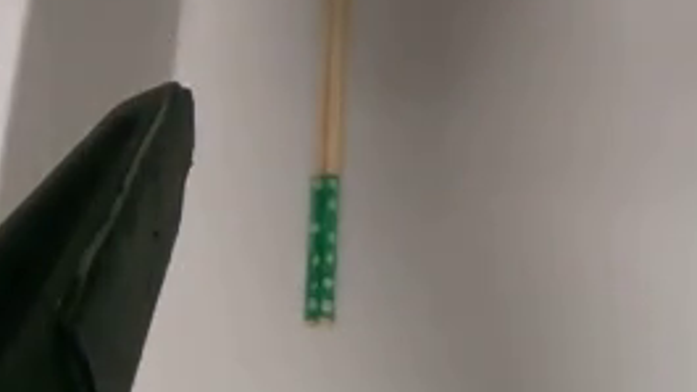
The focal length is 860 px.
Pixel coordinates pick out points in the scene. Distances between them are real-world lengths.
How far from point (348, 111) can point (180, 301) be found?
12.2 centimetres

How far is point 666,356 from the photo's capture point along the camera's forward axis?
15.20 inches

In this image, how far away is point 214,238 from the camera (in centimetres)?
43.0

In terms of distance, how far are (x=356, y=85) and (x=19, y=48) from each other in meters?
0.168

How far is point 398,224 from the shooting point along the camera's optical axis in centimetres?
41.4

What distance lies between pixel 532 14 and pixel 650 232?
120 millimetres

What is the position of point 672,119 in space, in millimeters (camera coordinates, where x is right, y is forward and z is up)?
(154, 392, 36)

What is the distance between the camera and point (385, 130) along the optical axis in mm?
418

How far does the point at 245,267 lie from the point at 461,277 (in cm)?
10.4

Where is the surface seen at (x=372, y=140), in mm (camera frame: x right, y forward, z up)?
(13, 418, 27)

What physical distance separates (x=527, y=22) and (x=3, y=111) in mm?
236

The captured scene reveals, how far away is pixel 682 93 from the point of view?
39.1 centimetres

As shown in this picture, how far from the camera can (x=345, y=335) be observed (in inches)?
16.42

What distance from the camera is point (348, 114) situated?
1.383 ft

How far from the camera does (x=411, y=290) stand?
0.412 metres

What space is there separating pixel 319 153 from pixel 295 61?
0.047 meters

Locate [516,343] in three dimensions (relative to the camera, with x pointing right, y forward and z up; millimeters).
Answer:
(80, 401, -69)

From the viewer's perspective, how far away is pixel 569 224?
15.69 inches
